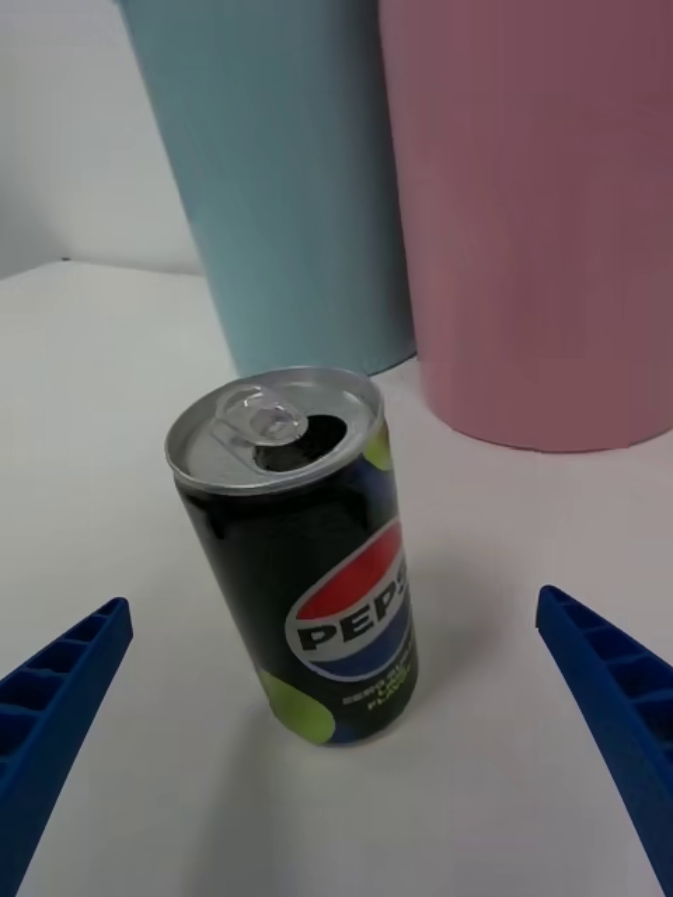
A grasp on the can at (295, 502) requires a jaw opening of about 47mm.
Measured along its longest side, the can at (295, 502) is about 110mm.
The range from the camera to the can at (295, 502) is 114mm.
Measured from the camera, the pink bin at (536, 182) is 198mm away.
